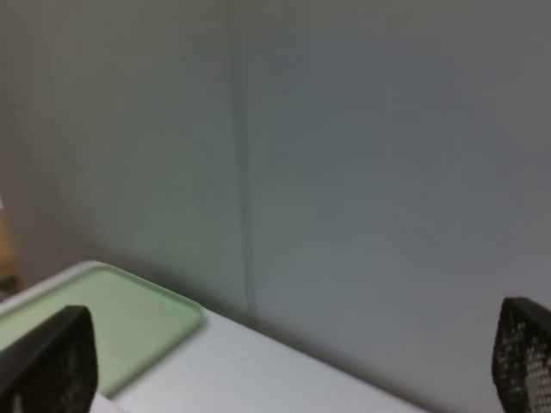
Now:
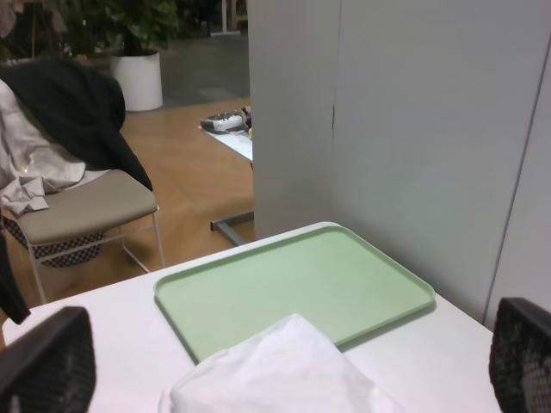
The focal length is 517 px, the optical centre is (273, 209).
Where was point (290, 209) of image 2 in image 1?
[53, 258]
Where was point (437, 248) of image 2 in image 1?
[195, 264]
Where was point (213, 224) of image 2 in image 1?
out of view
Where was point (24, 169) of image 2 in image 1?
out of view
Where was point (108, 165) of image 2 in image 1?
out of view
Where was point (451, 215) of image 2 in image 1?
[198, 230]
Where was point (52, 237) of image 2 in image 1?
out of view
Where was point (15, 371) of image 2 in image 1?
on the gripper
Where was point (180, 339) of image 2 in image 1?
out of view
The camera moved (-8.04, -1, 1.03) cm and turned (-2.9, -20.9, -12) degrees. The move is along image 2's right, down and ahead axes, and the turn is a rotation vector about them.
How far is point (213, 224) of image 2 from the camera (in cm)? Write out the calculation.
Match in image 1: out of view, so can't triangulate
Estimated depth ≈ 227.2 cm
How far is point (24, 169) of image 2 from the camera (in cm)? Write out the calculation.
Match in image 1: out of view, so can't triangulate
Estimated depth ≈ 157.6 cm
